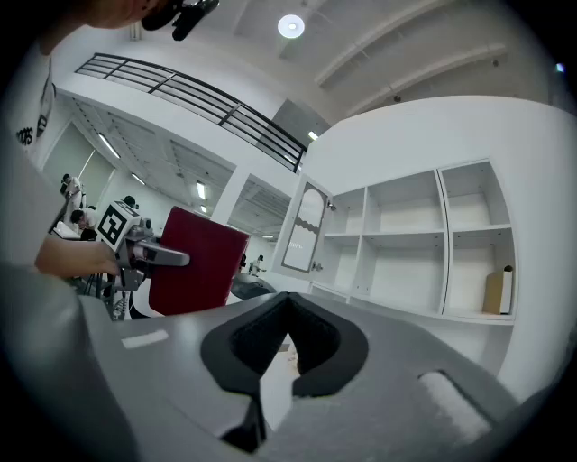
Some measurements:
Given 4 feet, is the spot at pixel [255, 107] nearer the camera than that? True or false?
false
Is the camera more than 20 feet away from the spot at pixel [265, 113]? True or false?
false
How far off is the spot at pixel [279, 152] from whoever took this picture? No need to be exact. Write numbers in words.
eight feet
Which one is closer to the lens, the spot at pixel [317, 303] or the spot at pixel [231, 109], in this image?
the spot at pixel [317, 303]
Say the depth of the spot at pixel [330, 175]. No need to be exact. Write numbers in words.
five feet
